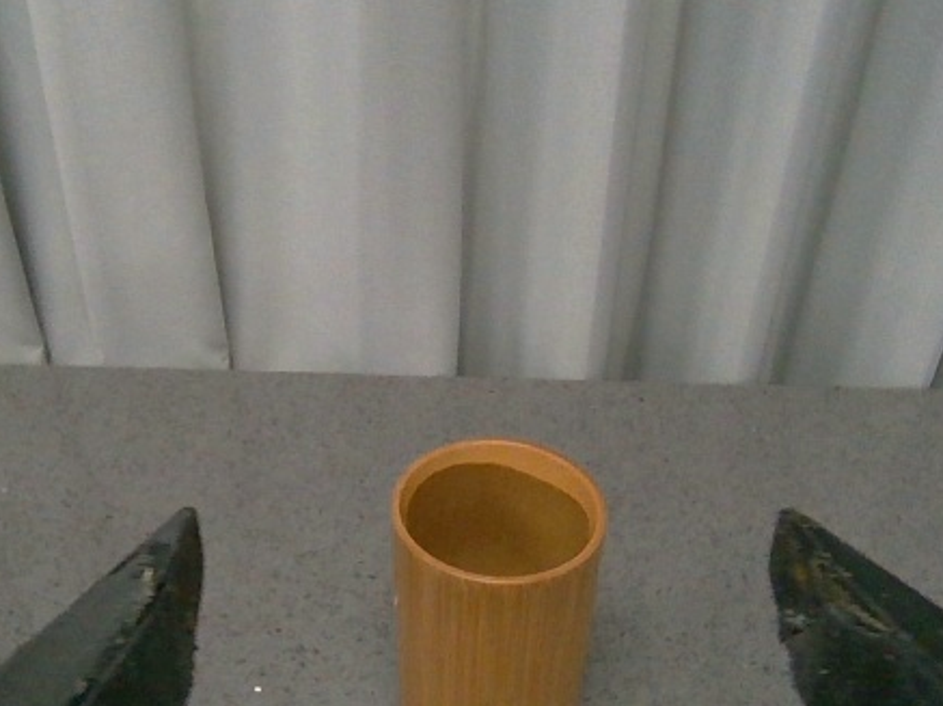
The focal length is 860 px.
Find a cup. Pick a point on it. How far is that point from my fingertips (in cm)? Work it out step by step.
Where the fingertips would meet: at (467, 532), depth ≈ 10.0 cm
Cup: at (497, 521), depth ≈ 37.6 cm
Forward = object depth - fingertip depth = 37.6 - 10.0 = 27.6 cm
Right of the fingertips ≈ 3.5 cm
Down from the fingertips ≈ 5.7 cm
Distance = √(forward² + right² + down²) = √(27.6² + 3.5² + 5.7²) = 28.4 cm
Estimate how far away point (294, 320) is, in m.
0.640
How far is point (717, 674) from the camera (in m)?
0.414
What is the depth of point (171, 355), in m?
0.643
